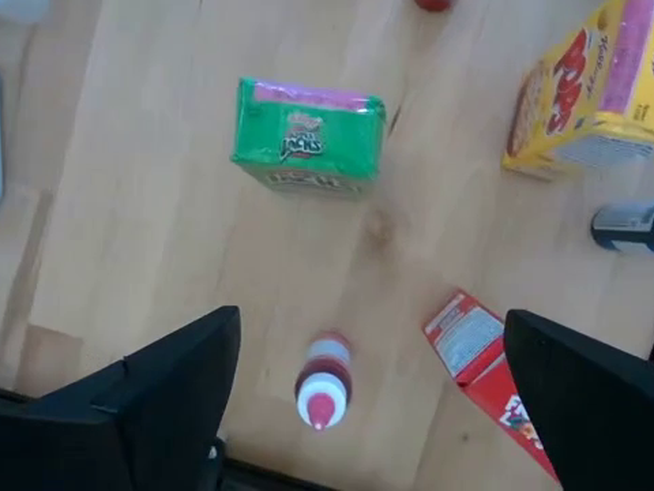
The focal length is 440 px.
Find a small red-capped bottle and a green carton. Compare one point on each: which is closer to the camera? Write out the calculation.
Small red-capped bottle: at (323, 389), depth ≈ 24.3 cm
Green carton: at (305, 137), depth ≈ 20.7 cm
Depths: 20.7 < 24.3
Closer: green carton
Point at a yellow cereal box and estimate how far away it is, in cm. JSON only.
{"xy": [605, 82], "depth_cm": 20.3}
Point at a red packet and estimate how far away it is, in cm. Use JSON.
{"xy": [476, 356], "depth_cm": 21.8}
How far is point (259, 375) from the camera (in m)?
0.34
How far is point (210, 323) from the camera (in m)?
0.09
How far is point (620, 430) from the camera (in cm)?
6.9
